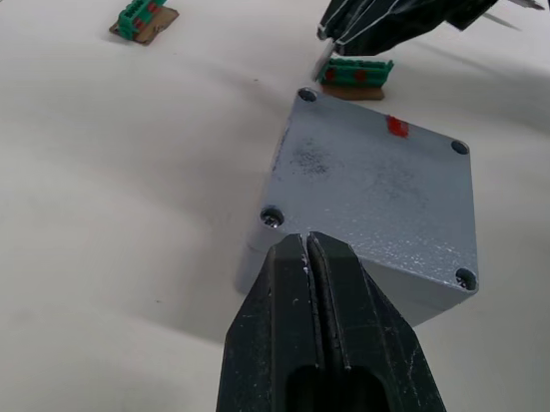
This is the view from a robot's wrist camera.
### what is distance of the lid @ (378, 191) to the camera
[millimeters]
141 mm.

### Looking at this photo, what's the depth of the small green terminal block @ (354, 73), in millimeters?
242 mm.

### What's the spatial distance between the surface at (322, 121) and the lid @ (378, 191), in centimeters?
3.7 cm.

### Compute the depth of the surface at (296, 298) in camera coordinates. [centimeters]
6.8 cm.

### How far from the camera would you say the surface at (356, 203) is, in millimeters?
136 mm.

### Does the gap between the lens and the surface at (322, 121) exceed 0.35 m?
No.

